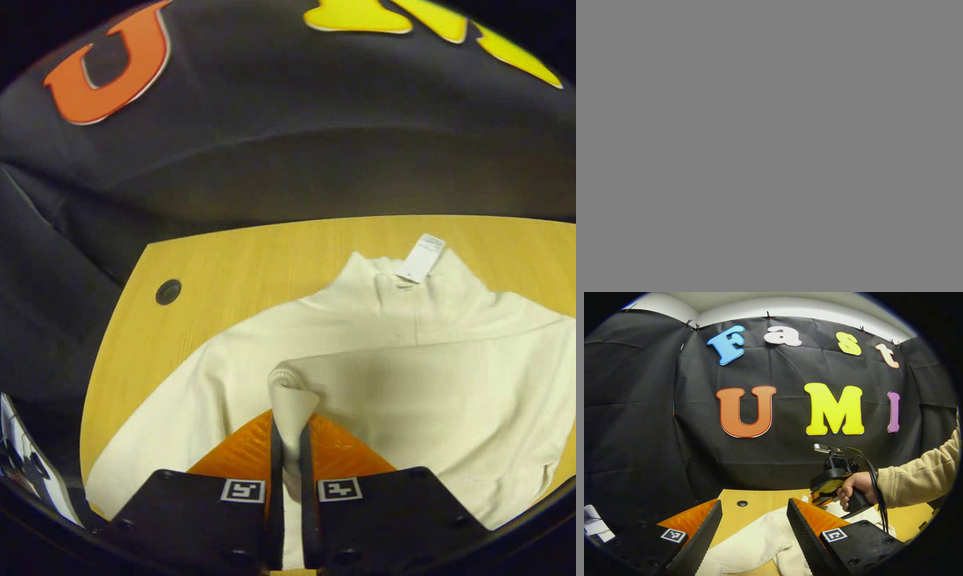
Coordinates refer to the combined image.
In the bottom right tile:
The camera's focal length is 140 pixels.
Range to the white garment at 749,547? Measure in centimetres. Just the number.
28.8
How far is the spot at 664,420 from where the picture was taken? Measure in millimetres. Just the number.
574
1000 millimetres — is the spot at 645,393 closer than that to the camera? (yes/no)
Yes
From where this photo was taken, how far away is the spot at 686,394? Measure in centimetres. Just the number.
64.1
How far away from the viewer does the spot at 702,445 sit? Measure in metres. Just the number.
0.687
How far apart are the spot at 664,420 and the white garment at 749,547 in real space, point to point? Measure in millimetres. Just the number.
760
